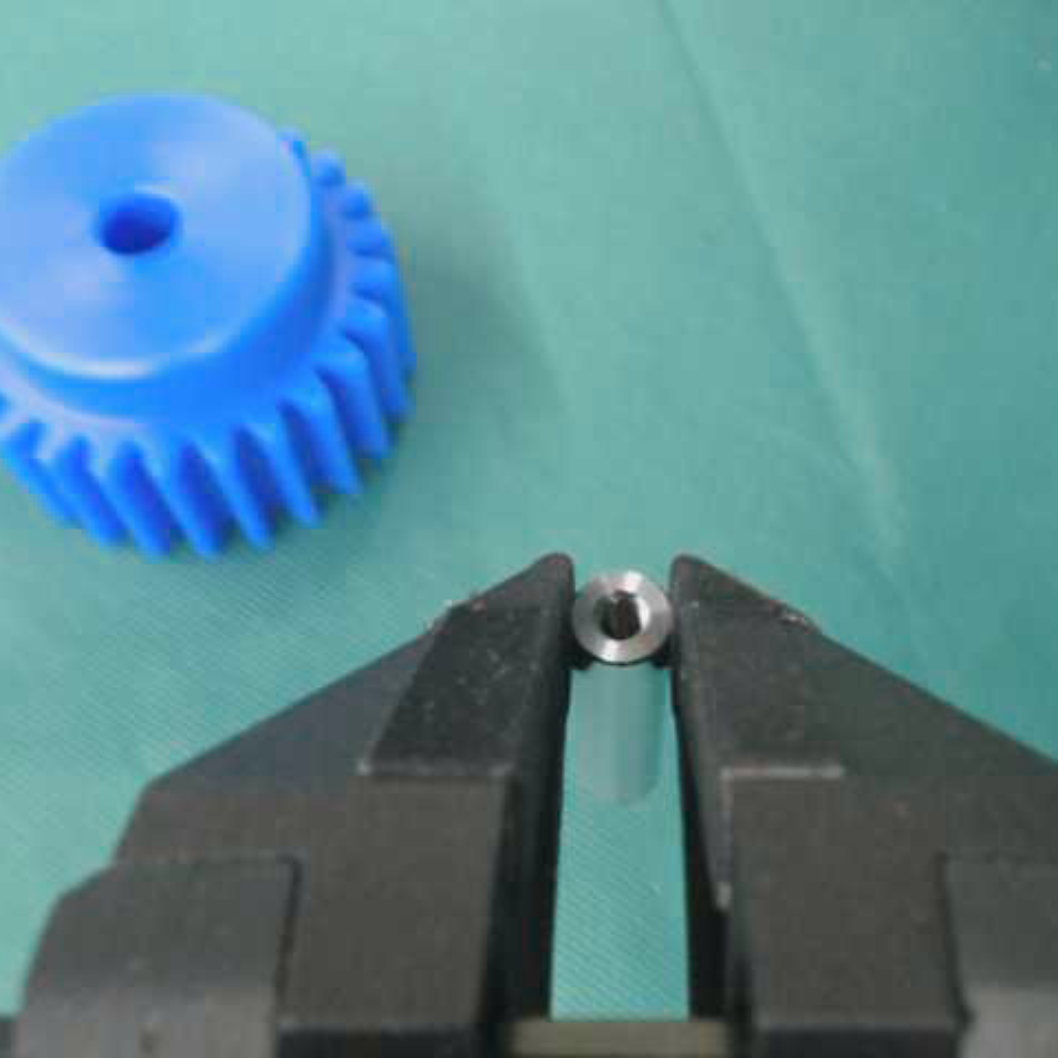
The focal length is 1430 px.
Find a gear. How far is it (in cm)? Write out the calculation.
Position in the image: (170, 318)
Edges: (76, 112), (273, 526)
Span in pixels = sqrt((273 - 76)**2 + (526 - 112)**2) = 458 px
Actual span ~ 7.9 cm
Distance = focal length * actual span / span in pixels = 1430 * 7.9 / 458 = 24.7 cm
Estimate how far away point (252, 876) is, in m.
0.082
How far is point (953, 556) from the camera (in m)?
0.256
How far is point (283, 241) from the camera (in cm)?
23.4
